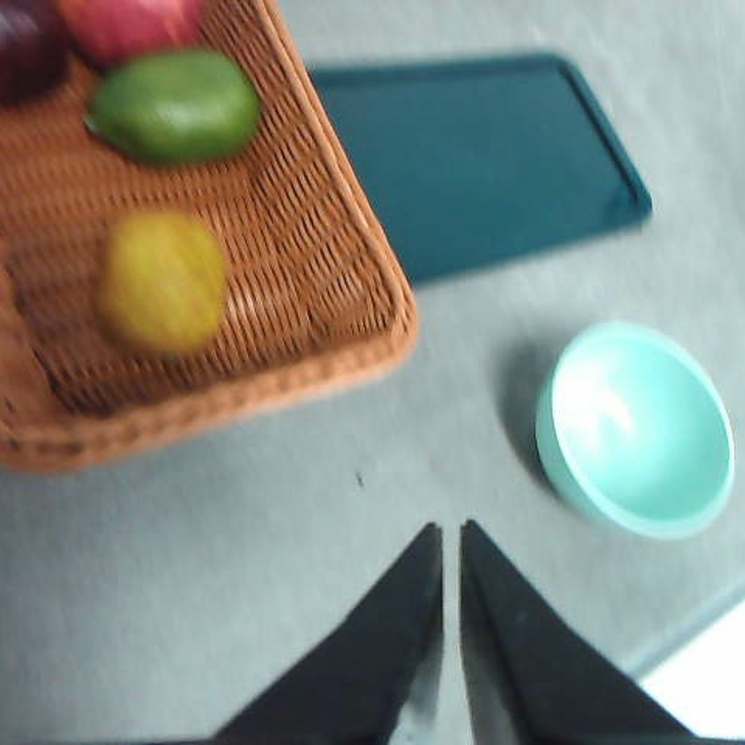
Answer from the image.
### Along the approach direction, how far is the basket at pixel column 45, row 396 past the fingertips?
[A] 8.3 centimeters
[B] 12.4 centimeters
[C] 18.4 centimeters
[C] 18.4 centimeters

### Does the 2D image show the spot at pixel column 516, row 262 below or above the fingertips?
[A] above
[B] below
[A] above

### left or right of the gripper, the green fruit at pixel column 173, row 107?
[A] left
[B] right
[A] left

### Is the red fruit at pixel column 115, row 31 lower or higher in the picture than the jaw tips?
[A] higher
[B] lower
[A] higher

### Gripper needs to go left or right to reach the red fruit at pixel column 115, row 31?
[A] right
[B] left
[B] left

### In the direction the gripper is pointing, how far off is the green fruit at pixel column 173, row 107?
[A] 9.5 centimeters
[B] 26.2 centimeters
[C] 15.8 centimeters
[B] 26.2 centimeters

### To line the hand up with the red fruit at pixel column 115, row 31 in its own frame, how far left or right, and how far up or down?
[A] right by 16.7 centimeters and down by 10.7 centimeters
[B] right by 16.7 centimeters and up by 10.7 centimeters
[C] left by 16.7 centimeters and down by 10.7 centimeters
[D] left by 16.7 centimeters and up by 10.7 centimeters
[D] left by 16.7 centimeters and up by 10.7 centimeters

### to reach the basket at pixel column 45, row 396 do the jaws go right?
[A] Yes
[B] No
[B] No

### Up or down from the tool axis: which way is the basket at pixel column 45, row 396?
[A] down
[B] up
[A] down

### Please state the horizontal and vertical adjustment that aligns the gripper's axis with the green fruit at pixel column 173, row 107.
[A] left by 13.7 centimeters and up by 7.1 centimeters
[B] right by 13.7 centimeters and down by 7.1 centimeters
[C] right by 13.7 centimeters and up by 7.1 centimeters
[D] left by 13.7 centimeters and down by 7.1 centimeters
[A] left by 13.7 centimeters and up by 7.1 centimeters

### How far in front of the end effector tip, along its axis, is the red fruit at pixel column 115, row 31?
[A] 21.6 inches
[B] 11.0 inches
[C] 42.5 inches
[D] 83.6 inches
[B] 11.0 inches

